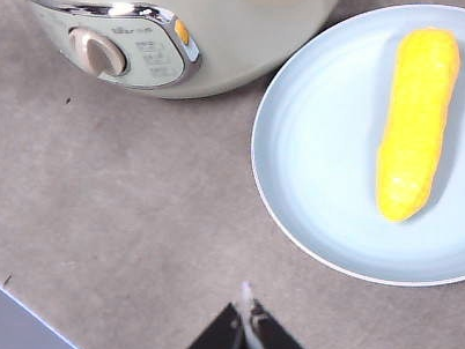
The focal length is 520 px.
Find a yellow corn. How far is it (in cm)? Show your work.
Pixel: (427, 61)
Edges: (397, 220), (434, 28)
Size in pixels = √((434 − 397)² + (220 − 28)²) = 196 px
Physical size ≈ 12.7 cm
Distance = focal length × physical size / size in pixels = 520 × 12.7 / 196 = 33.7 cm
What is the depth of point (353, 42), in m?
0.377
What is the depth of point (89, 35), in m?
0.321
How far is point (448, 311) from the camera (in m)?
0.310
